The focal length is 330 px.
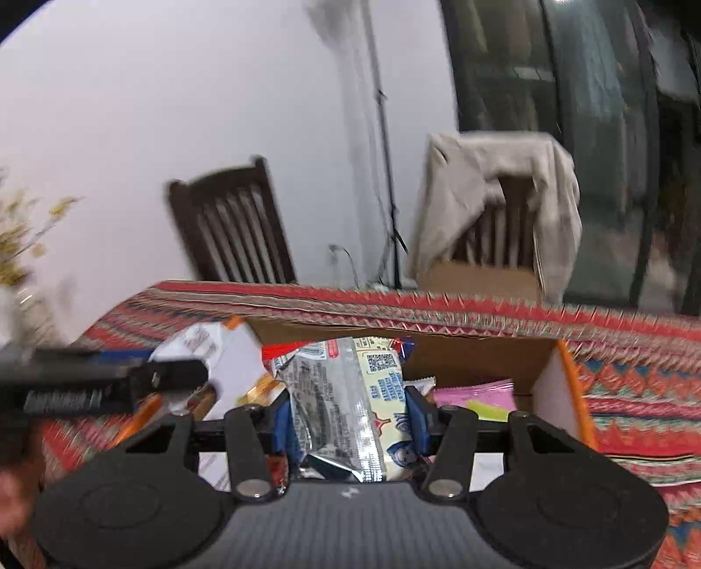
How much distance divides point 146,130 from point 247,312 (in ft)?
1.88

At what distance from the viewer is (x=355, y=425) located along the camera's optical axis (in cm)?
11.2

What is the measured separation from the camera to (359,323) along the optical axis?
431 millimetres

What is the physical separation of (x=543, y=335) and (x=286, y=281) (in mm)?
921

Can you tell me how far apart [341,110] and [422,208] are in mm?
917

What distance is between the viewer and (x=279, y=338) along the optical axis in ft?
1.11

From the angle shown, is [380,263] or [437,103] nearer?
[437,103]

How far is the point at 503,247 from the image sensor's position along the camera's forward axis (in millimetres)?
995

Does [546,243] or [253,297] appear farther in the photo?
[546,243]

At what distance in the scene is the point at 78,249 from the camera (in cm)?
49.2

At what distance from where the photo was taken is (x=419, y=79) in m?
1.28

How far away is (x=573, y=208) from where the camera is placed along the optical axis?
31.21 inches

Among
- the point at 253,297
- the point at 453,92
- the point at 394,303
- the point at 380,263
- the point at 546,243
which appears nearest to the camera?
the point at 394,303

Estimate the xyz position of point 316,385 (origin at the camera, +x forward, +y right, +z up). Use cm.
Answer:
(12.8, -1.4, -2.8)

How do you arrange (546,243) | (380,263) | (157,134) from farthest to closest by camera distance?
(380,263) > (546,243) > (157,134)

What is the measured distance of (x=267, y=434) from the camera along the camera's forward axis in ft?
0.29

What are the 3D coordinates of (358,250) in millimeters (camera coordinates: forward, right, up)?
(1839, 36, 379)

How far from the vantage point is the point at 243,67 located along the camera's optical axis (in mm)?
824

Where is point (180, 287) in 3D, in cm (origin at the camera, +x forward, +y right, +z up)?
(64.5, -37.8, 6.4)

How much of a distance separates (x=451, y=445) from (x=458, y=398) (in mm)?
212

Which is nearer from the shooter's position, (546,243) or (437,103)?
(546,243)

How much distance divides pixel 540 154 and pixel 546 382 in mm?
865
